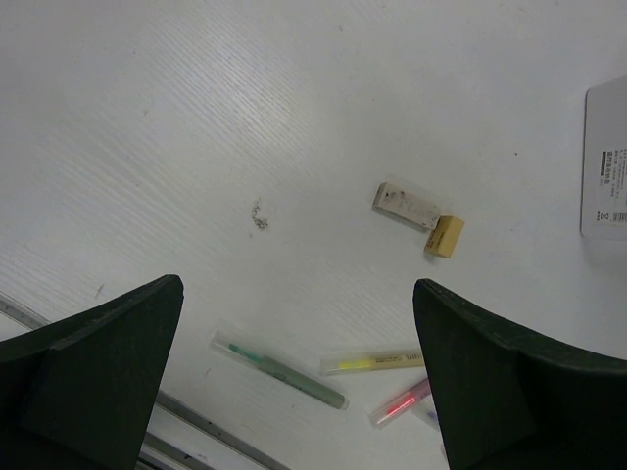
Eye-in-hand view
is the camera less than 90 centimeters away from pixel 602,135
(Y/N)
Y.
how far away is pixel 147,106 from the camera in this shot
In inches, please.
About 10.0 inches.
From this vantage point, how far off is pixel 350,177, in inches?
About 11.7 inches.
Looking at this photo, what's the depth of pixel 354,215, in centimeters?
About 29.9 centimeters.
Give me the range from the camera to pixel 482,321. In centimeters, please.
About 9.7 centimeters.
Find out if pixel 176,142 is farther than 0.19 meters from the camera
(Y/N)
Y.
